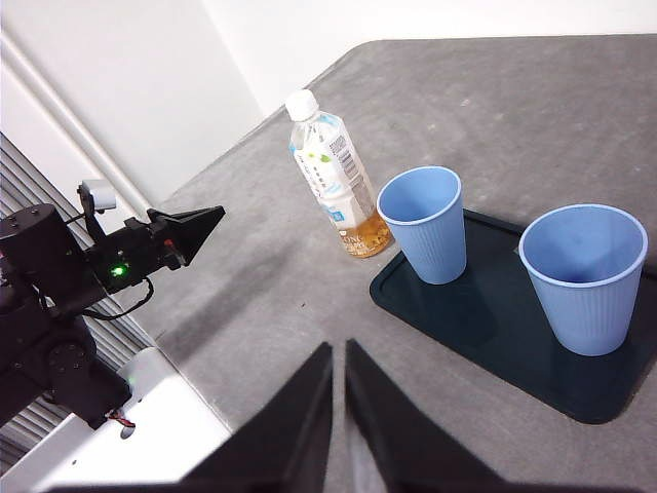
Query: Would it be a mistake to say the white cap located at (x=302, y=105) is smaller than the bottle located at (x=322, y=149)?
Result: No
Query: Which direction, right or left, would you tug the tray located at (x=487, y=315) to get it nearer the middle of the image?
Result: Left
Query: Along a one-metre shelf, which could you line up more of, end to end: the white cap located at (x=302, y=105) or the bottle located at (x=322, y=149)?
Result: The white cap
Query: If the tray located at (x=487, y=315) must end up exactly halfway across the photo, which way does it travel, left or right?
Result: Left
